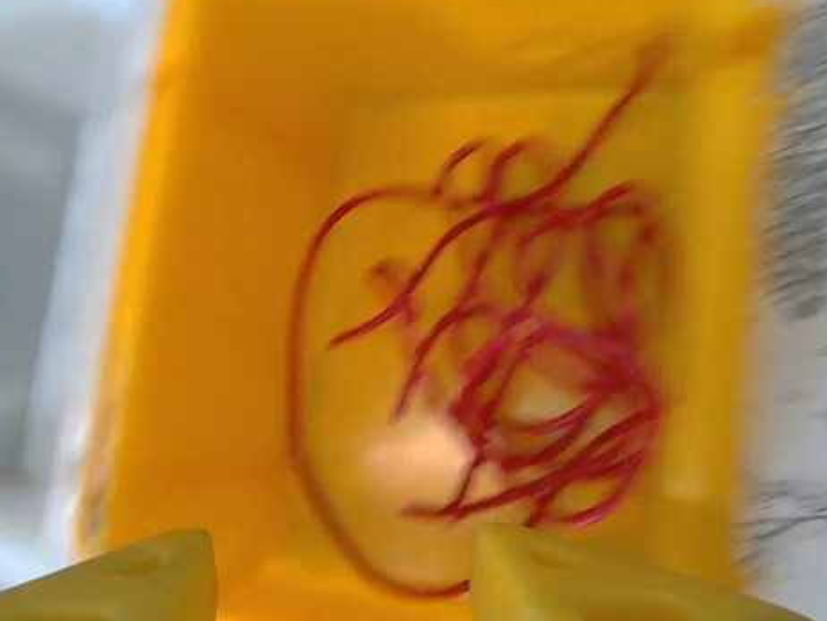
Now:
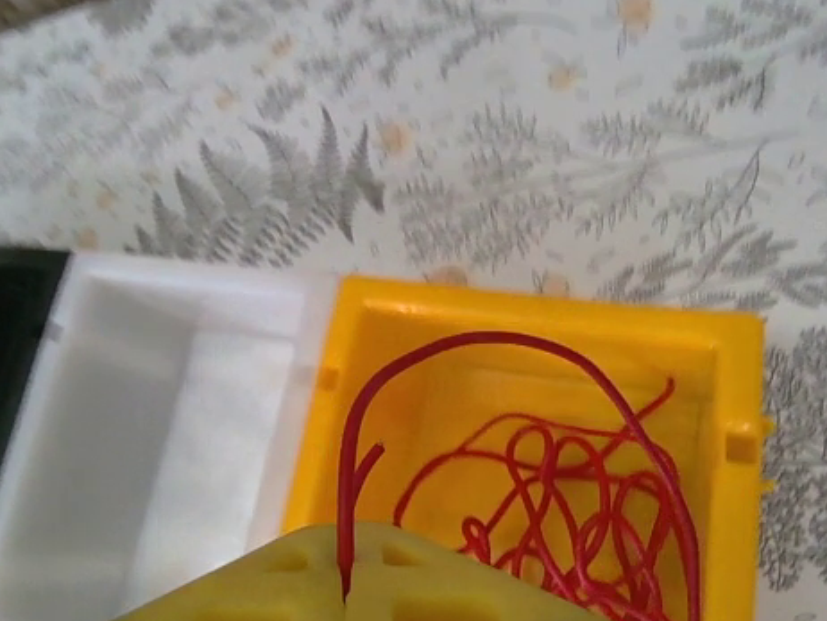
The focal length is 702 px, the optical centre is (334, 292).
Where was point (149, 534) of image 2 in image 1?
[47, 360]
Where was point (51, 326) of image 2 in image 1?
out of view
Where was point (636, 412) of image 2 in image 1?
[608, 112]
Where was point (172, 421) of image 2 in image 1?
[62, 229]
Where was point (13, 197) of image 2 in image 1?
out of view
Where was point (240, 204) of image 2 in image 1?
out of view
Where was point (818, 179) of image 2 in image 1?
out of view
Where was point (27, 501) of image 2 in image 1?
out of view
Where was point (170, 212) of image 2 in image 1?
out of view
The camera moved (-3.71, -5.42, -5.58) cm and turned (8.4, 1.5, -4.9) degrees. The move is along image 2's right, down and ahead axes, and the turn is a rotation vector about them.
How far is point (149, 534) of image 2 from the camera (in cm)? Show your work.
Match in image 1: (47, 360)
Lens distortion: small
Without the rotation = (47, 360) rotated by (-8.4, -1.5, 4.9) degrees = (9, 441)
Disparity in x = 9 − 149 = -140 px
Pixels from centre = 9 − 334 = -325 px
Depth = (focal length × move right − pixels from centre × move ahead) ÷ disparity = (702 × (-3.71) − (-325) × (-5.58)) ÷ (-140) = (-2604.42 − 1813.5) ÷ (-140) = -4417.92 ÷ (-140) = 31.6 cm
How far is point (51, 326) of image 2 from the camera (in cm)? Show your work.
Match in image 1: out of view, so can't triangulate
Depth ≈ 27.4 cm
